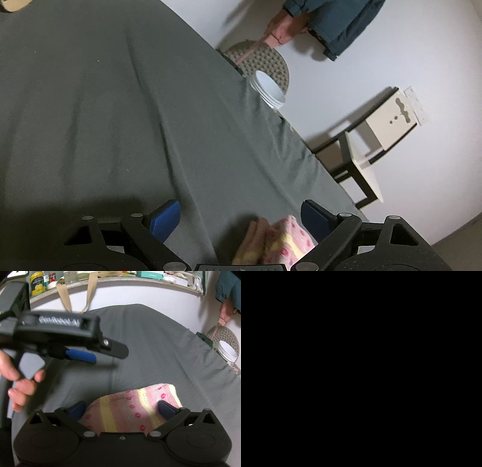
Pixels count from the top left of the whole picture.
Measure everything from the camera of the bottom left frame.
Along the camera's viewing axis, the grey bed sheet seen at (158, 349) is 267mm out.
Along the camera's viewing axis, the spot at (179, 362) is 239mm out.
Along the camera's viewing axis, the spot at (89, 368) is 226mm out.
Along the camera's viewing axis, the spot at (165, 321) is 371mm out.
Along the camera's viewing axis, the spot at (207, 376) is 210mm out.
